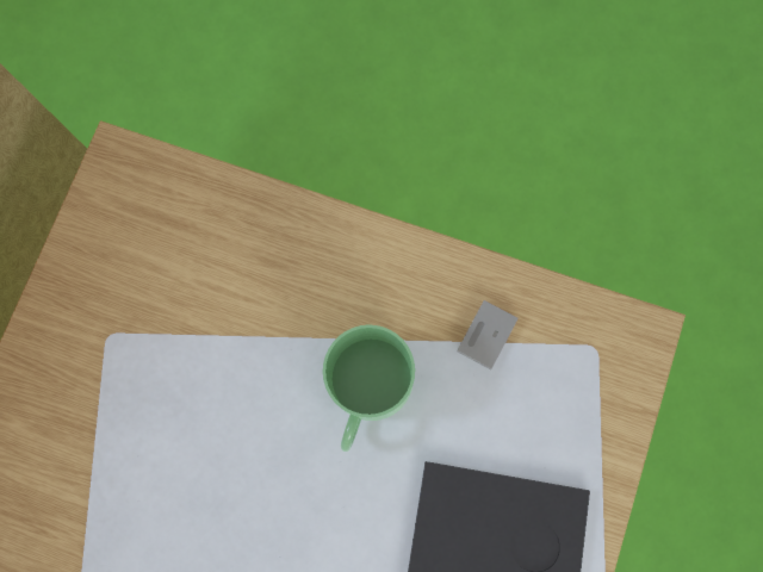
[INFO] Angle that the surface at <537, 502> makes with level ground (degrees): 0
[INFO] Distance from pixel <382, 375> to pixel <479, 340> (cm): 11
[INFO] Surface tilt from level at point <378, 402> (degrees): 0
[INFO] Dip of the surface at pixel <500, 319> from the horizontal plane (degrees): 0
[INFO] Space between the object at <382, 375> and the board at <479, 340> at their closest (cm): 5
